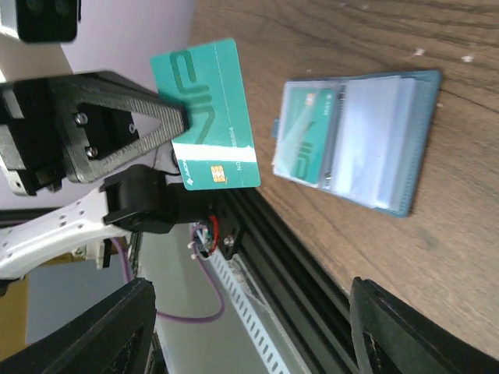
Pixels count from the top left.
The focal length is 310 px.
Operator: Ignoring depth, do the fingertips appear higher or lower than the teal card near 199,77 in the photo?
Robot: lower
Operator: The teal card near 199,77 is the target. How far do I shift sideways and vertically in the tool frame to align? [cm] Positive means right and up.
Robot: -3.0, 5.5
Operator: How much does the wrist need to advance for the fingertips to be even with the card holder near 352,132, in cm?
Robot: 17.2
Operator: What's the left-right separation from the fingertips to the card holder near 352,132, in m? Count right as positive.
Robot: 0.081
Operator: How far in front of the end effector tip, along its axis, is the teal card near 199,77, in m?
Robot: 0.107
